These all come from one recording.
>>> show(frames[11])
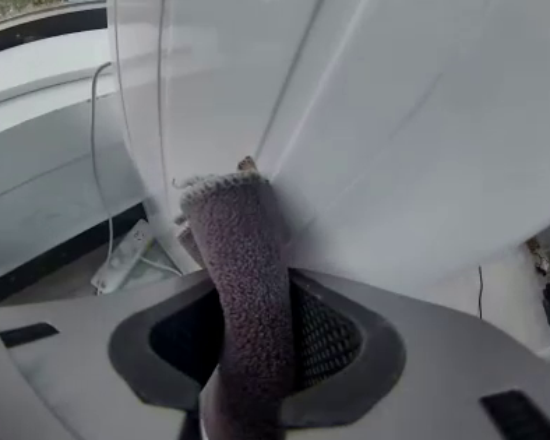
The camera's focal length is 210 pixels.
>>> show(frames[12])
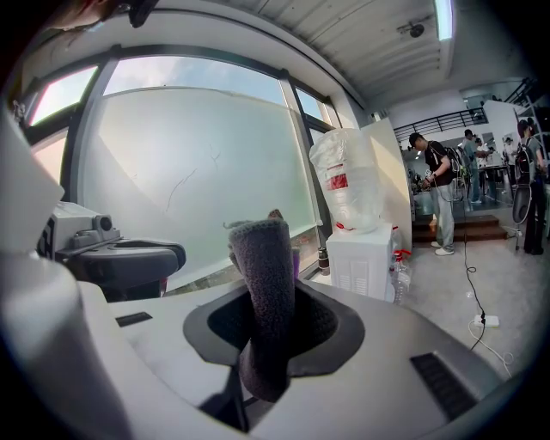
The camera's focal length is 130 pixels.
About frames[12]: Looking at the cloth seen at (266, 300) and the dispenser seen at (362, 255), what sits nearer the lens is the cloth.
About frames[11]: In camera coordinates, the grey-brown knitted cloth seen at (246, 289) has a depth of 3.2in.
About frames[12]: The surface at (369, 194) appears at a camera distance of 17.9in.
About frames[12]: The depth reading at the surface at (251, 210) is 33.3in.
